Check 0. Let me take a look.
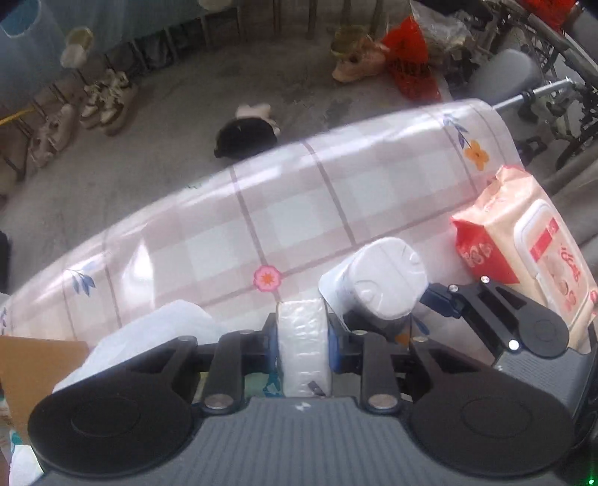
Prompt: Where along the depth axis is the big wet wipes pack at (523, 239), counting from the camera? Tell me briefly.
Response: The big wet wipes pack at (523, 239) sits about 18 centimeters away.

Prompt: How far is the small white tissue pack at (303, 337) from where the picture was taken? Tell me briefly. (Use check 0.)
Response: Around 12 centimeters.

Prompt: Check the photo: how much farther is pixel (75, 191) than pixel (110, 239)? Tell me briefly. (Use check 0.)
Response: 54 centimeters.

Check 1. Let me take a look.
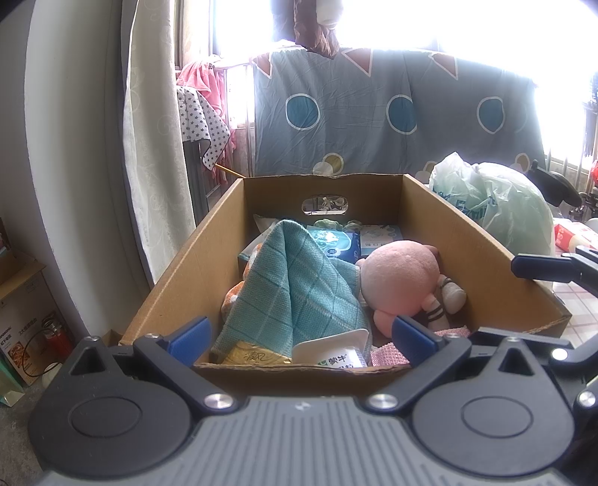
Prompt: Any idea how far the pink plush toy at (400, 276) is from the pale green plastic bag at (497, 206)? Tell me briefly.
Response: They're about 15 centimeters apart.

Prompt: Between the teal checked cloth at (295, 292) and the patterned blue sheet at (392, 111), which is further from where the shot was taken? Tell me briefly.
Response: The patterned blue sheet lies farther out.

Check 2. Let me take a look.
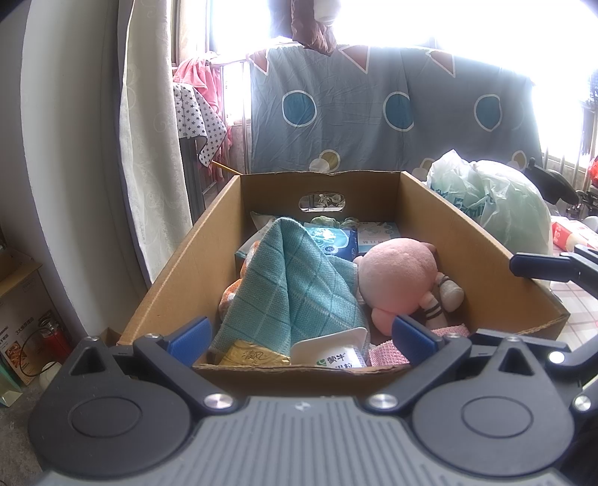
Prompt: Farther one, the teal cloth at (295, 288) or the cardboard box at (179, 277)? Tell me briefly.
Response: The teal cloth is the farther one.

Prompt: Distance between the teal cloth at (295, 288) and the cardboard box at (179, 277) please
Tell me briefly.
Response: About 10 centimeters.

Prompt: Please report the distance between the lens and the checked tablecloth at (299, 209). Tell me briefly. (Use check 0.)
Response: It's about 24 centimeters away.

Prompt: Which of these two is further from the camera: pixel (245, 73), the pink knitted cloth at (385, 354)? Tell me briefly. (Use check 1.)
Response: It would be pixel (245, 73).

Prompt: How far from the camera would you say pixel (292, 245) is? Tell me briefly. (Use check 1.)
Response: Close to 25 centimeters.

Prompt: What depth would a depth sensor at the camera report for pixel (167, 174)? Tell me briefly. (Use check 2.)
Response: That's 86 centimeters.

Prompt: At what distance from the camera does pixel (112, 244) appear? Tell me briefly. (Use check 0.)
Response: It's roughly 23 centimeters from the lens.

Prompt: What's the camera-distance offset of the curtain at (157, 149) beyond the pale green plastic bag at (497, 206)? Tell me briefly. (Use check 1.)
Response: The curtain at (157, 149) is 57 centimeters farther back.

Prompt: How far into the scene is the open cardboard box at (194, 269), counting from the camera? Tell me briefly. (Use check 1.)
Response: Looks like 22 centimeters.

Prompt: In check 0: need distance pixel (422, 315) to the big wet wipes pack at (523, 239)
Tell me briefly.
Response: Around 11 centimeters, point to point.

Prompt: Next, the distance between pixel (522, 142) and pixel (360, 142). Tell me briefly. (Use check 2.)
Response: roughly 101 centimeters

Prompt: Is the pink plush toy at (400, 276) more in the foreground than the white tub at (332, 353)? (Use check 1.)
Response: nope

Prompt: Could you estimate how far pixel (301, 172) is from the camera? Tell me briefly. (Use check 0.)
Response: Depth: 24 centimeters.

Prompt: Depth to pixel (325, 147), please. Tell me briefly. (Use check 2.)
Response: Approximately 160 centimeters.

